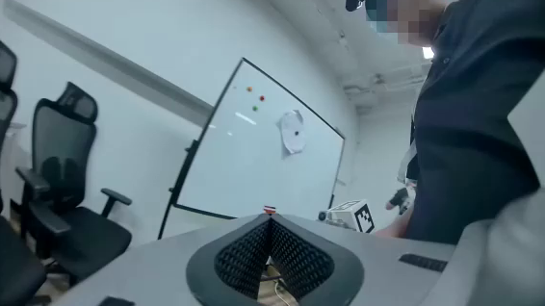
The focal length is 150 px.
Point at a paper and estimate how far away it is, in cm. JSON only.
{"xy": [292, 122], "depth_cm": 104.6}
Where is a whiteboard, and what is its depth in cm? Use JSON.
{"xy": [243, 170], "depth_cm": 83.1}
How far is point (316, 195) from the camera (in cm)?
123.9
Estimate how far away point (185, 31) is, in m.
0.904
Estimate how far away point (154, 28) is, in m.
0.747
